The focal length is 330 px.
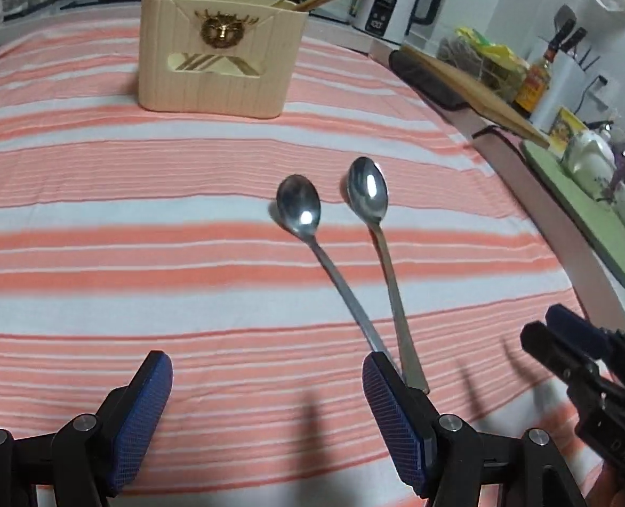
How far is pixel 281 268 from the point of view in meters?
0.207

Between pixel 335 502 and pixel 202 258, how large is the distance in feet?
0.515

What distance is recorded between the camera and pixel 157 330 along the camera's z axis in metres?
0.155

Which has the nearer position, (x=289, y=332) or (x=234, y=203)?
(x=289, y=332)

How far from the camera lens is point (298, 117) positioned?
35.7cm

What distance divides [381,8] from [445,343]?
79.5cm

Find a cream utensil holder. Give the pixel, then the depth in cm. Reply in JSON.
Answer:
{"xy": [218, 58], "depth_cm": 26.8}

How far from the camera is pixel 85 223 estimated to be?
18.1cm

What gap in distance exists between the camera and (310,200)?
0.748 feet

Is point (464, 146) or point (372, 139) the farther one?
point (464, 146)

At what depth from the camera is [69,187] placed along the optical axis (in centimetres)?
19.6

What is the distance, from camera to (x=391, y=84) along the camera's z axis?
565 mm

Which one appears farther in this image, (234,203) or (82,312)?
(234,203)

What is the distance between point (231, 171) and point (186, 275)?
0.109 metres

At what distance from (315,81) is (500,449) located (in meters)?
0.501

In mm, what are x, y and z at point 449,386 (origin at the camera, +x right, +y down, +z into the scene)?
(91, 83, 186)

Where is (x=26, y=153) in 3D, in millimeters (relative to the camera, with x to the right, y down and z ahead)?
(-252, -97, 204)

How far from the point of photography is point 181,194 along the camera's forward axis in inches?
8.78
